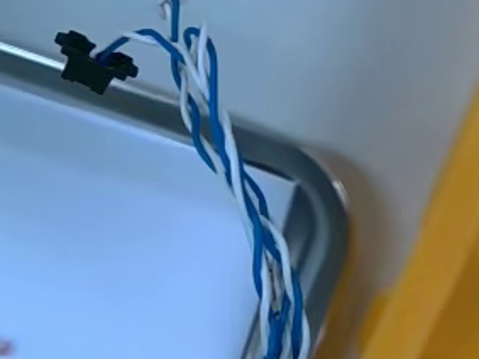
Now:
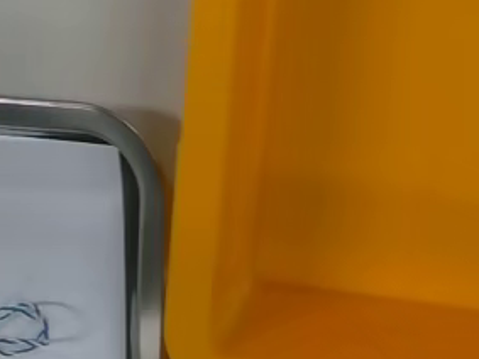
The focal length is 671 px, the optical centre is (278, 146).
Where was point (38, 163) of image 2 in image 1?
[195, 174]
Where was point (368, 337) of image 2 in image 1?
out of view
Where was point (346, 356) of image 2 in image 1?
out of view
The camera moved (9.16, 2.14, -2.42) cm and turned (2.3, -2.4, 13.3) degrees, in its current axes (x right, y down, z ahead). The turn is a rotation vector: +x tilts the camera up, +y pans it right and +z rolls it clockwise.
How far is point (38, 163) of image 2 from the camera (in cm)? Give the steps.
Match in image 1: (195, 174)
Lens distortion: small
Corrected for the turn = (195, 174) rotated by (-2.3, 2.4, -13.3) degrees = (235, 216)
Disparity in x = 235 - 38 = 197 px
Pixels from centre = 235 - 278 = -43 px
Depth = (focal length * move right - pixels from centre * move ahead) / disparity = (671 * 9.16 - (-43) * (-2.42)) / 197 = (6146.36 - 104.06) / 197 = 6042.3 / 197 = 30.7 cm
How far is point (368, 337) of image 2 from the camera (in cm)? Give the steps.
Match in image 1: out of view, so can't triangulate
Depth by eye ~ 26.9 cm
